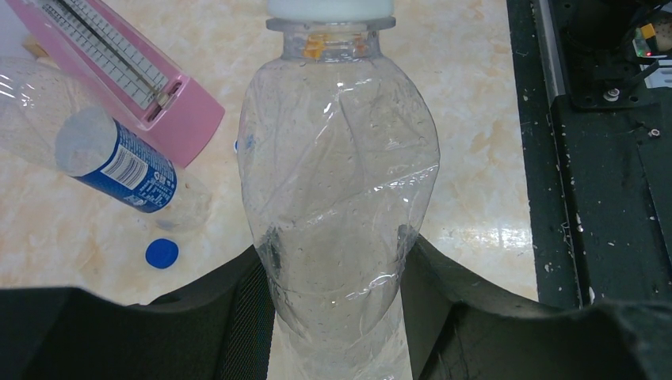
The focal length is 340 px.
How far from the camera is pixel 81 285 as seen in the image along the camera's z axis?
0.359 m

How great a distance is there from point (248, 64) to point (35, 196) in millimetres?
314

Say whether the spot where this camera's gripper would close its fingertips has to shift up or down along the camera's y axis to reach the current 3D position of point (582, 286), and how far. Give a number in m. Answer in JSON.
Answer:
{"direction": "down", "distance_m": 0.064}

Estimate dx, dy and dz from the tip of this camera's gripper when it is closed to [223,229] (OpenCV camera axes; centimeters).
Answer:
(-12.6, 2.2, 21.3)

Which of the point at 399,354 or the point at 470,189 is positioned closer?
the point at 399,354

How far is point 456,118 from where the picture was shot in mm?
377

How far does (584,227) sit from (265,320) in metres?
0.314

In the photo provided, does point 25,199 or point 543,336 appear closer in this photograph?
point 543,336

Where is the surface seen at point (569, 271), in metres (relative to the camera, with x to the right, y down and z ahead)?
(0.202, 0.073, 0.300)

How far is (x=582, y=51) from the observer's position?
0.369 m

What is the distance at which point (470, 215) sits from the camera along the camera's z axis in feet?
1.080

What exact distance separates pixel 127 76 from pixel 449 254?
350mm

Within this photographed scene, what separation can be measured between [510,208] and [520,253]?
0.044 metres

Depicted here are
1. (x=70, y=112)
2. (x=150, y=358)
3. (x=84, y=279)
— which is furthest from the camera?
(x=84, y=279)

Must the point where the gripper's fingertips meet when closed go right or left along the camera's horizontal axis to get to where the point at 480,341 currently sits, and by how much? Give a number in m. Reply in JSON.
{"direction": "right", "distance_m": 0.027}

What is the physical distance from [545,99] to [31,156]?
1.538 ft

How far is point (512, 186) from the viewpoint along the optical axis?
0.334 meters

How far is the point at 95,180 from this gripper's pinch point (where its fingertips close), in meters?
0.206

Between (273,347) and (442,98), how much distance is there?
1.032ft

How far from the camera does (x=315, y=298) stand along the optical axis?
0.319 ft

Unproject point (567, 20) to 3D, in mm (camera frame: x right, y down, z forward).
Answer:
(261, -197, 392)

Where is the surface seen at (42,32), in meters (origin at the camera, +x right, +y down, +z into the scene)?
(-0.244, -0.129, 0.277)

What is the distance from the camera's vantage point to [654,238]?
291 millimetres

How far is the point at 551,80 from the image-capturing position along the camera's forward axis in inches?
14.94

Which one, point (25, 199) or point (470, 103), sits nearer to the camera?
point (470, 103)

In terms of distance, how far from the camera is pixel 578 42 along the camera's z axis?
368mm

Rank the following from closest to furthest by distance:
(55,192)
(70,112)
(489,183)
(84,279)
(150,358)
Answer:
(150,358)
(70,112)
(489,183)
(84,279)
(55,192)
